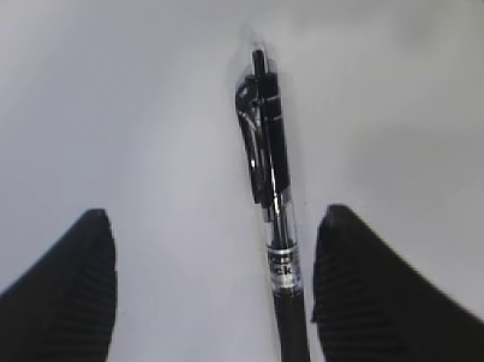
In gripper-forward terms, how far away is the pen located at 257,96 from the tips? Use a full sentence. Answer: The pen located at 257,96 lies ahead of the gripper tips, along the gripper axis, by 8.6cm.
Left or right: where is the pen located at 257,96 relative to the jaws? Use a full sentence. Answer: In this image, the pen located at 257,96 sits on the gripper's right.
